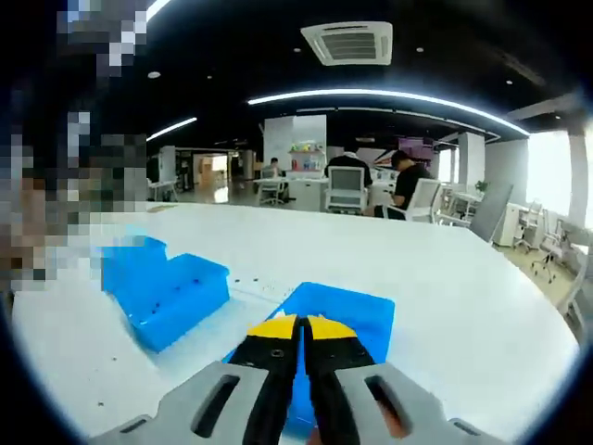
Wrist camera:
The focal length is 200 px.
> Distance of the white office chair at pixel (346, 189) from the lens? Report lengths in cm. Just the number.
236.0
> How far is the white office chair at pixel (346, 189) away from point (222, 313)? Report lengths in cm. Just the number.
227.4
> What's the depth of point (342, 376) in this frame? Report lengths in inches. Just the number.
2.0
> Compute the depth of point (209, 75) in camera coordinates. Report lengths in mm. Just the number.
2184
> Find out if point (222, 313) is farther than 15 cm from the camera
Yes.
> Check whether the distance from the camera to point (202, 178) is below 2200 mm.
No.
